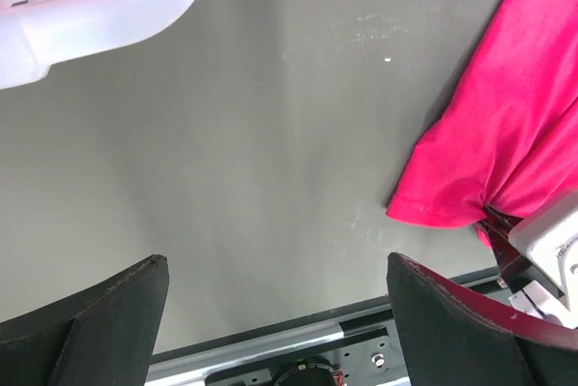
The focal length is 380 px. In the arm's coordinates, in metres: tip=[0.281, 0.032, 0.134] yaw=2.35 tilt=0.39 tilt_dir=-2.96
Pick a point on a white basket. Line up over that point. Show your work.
White basket: pixel (20, 28)
Where the gripper would land: (236, 149)
Offset right in the picture ≈ -0.068 m
Offset up in the picture ≈ 0.085 m
Picture right, in the arm's axes = (cos(yaw), sin(yaw)) = (cos(2.35), sin(2.35)) = (-0.703, 0.711)
Picture up, in the arm's axes = (-sin(yaw), cos(yaw)) = (-0.711, -0.703)
Move = offset right × picture right + offset up × picture up = -0.068 × (-0.703, 0.711) + 0.085 × (-0.711, -0.703) = (-0.013, -0.108) m
Target = tip + move = (0.281, 0.032) + (-0.013, -0.108) = (0.268, -0.076) m
Length of the move = √((-0.013)² + (-0.108)²) = 0.109 m
Lined up already (within 0.02 m)? 0.109 ≥ 0.02, so no
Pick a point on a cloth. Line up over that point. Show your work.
Cloth: pixel (502, 149)
Where the gripper would land: (236, 149)
Offset right in the picture ≈ 0.209 m
Offset up in the picture ≈ -0.020 m
Picture right, in the arm's axes = (cos(yaw), sin(yaw)) = (cos(2.35), sin(2.35)) = (-0.703, 0.711)
Picture up, in the arm's axes = (-sin(yaw), cos(yaw)) = (-0.711, -0.703)
Move = offset right × picture right + offset up × picture up = 0.209 × (-0.703, 0.711) + (-0.020) × (-0.711, -0.703) = (-0.133, 0.163) m
Target = tip + move = (0.281, 0.032) + (-0.133, 0.163) = (0.148, 0.195) m
Length of the move = √((-0.133)² + 0.163²) = 0.210 m
Lined up already (within 0.02 m)? 0.210 ≥ 0.02, so no
